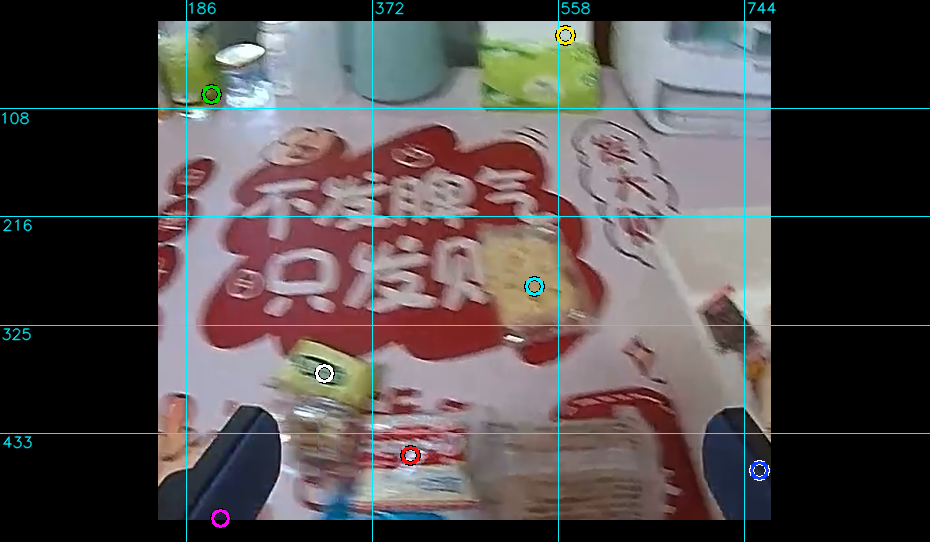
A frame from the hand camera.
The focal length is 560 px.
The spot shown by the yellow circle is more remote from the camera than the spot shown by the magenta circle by 51 centimeters.
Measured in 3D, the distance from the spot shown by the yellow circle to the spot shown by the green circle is 43 centimeters.
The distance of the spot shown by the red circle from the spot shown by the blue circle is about 25 centimeters.
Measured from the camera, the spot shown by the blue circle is 8 centimeters away.
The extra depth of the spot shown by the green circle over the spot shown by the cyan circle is 21 centimeters.
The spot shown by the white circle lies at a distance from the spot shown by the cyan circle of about 16 centimeters.
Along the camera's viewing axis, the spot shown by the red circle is 31 centimeters out.
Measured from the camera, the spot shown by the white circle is 36 centimeters away.
